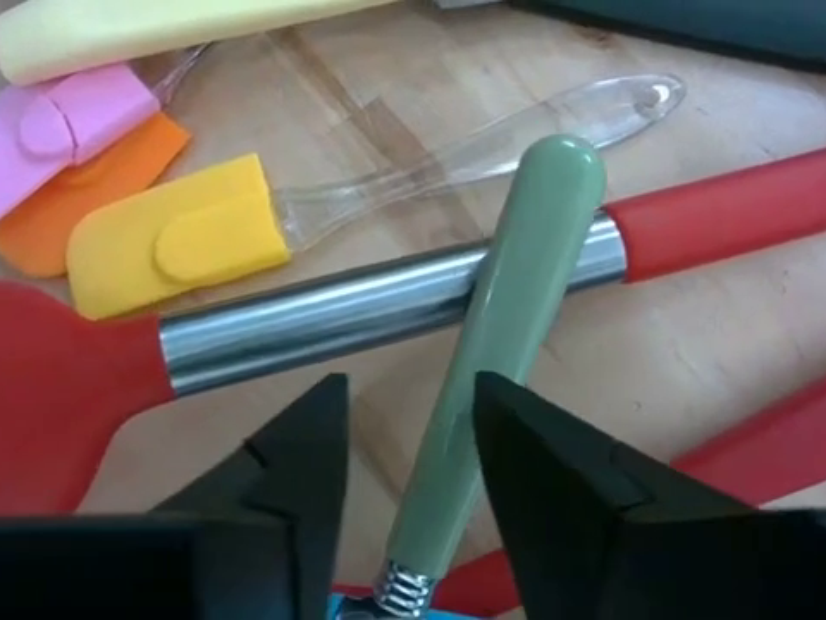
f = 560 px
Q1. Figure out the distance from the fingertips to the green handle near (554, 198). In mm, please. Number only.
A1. 50

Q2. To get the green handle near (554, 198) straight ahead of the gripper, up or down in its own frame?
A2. up

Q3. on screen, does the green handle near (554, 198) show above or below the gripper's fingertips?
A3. above

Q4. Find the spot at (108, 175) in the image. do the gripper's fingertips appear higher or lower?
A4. lower

